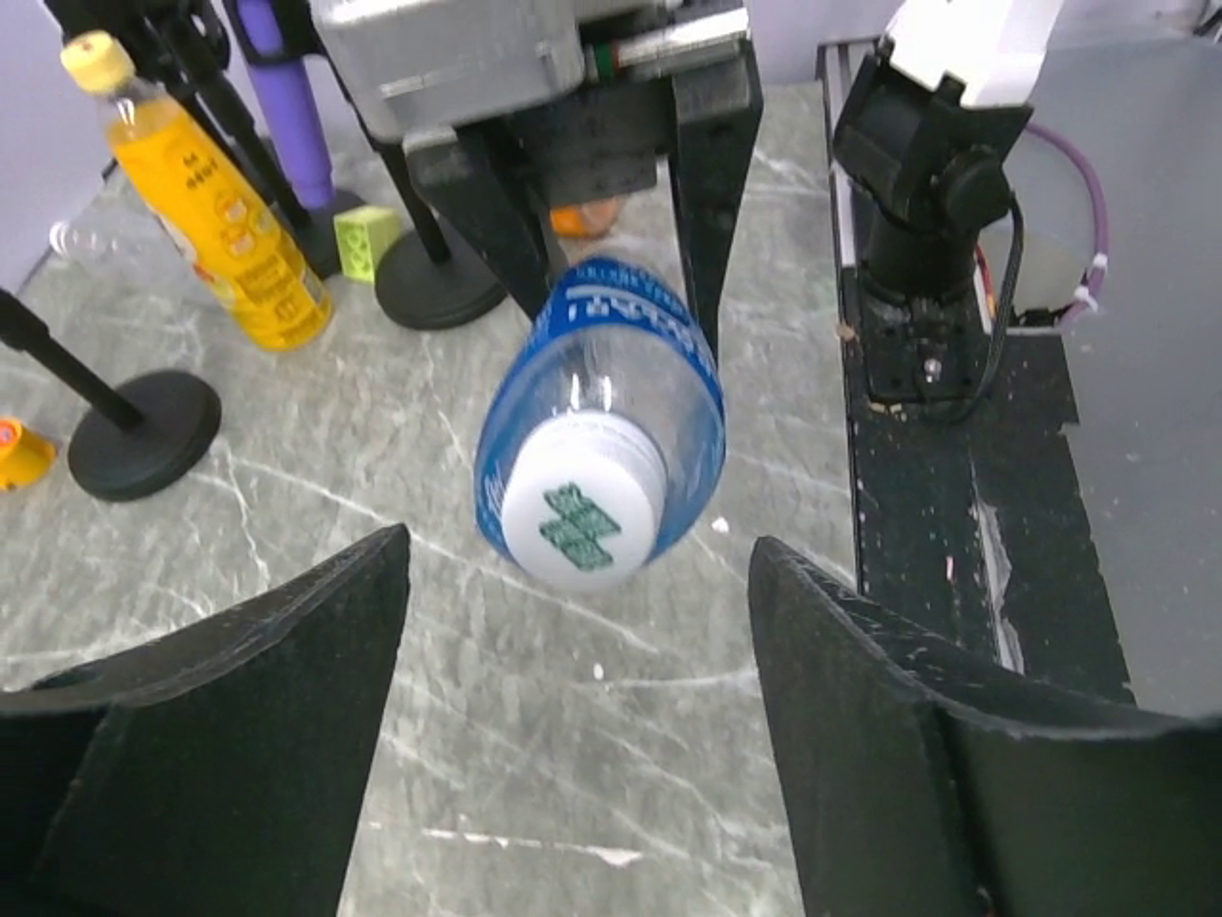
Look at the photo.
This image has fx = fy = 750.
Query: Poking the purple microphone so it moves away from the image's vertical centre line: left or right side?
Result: right
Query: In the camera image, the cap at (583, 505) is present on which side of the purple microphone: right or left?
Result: right
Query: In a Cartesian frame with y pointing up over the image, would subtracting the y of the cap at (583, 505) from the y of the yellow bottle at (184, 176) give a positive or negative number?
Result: positive
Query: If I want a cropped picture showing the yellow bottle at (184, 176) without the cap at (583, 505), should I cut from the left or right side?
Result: right
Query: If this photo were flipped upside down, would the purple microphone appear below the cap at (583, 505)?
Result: yes
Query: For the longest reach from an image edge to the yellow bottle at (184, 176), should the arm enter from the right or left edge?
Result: right
